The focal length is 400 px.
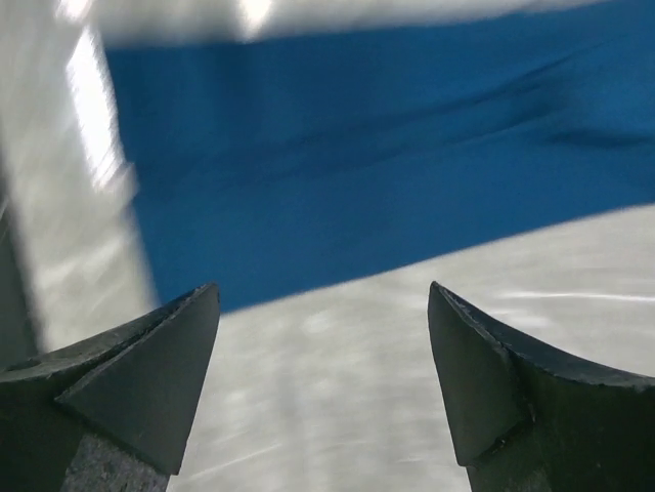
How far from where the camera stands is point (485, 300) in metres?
0.42

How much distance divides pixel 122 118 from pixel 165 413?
0.29m

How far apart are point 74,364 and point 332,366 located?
0.32 meters

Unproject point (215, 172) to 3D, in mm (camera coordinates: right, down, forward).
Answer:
(-101, -60, 339)

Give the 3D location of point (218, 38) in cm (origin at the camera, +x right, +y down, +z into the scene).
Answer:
(-9.9, -17.4, 33.9)

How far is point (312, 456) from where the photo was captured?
0.37 meters

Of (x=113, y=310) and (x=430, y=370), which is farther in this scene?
(x=430, y=370)

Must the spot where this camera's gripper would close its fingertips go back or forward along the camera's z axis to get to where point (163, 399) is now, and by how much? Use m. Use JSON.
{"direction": "back", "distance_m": 0.046}

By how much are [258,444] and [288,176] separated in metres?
0.24

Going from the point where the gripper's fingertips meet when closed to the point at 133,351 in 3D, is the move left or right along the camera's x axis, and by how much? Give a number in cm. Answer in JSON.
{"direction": "left", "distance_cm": 4.0}

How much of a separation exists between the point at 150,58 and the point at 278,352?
0.27 metres

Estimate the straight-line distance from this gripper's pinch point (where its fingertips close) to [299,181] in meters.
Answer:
0.22

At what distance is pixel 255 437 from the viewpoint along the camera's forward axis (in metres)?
0.36

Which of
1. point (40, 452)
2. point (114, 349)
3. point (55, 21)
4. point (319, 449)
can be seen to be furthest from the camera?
point (319, 449)

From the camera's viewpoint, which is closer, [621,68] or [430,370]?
[430,370]

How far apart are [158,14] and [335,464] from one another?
1.396ft

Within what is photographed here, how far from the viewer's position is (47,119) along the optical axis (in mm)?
308

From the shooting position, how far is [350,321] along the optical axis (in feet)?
1.24

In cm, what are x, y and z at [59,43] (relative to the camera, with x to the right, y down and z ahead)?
(-21.4, -15.5, 30.8)

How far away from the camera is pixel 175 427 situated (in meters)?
0.11

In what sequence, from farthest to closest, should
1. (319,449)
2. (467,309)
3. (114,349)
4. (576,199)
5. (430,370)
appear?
1. (576,199)
2. (430,370)
3. (319,449)
4. (467,309)
5. (114,349)

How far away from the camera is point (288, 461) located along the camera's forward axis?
0.37 m

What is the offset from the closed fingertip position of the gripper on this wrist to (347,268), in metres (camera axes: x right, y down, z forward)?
(0.016, 0.004, 0.222)

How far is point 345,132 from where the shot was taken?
0.36 metres

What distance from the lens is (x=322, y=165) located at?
1.173ft

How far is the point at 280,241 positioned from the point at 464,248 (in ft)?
0.61

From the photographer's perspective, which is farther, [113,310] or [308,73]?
[308,73]
